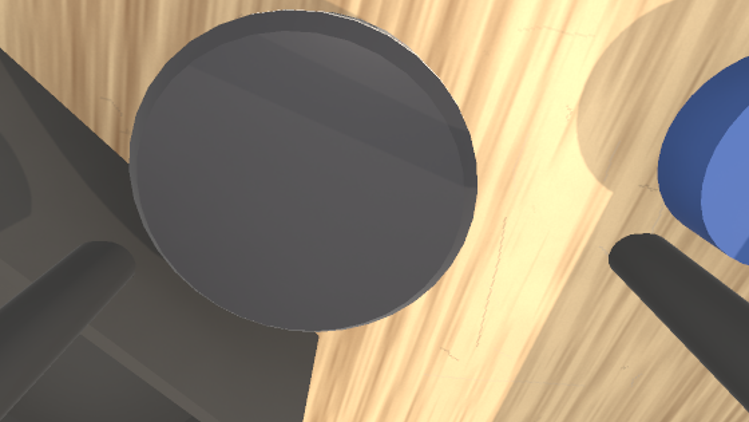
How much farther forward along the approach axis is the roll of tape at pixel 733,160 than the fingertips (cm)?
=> Close to 2.8 cm.
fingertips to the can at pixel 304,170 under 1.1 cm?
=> no
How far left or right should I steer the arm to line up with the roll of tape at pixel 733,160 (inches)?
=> 3.8 in right or so.
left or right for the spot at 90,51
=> Should be left.
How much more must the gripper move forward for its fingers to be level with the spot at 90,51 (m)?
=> About 0.051 m along the axis.
